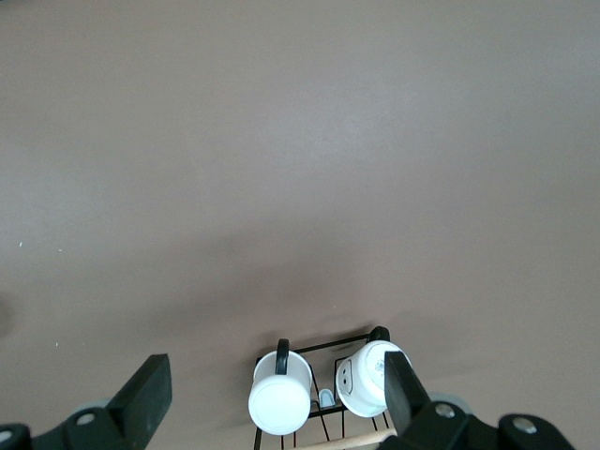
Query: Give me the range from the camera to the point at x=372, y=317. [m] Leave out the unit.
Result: 0.64
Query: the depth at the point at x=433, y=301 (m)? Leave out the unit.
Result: 0.64
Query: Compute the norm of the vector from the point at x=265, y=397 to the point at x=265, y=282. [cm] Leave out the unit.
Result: 19
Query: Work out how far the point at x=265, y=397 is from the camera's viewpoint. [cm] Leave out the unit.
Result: 50
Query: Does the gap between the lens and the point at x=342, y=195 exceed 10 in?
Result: Yes.
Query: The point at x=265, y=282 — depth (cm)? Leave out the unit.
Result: 63
